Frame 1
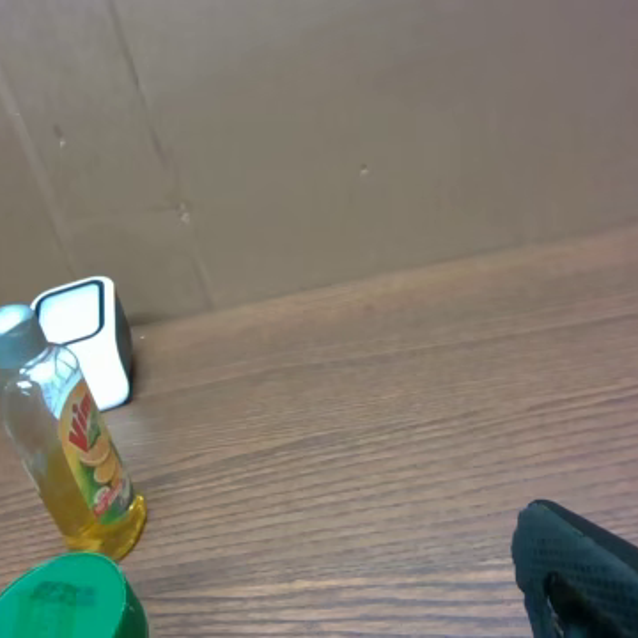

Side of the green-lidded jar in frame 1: left.
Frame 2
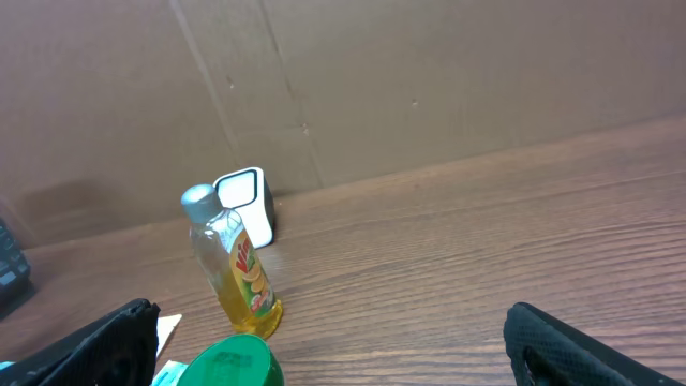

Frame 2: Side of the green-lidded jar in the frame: left.
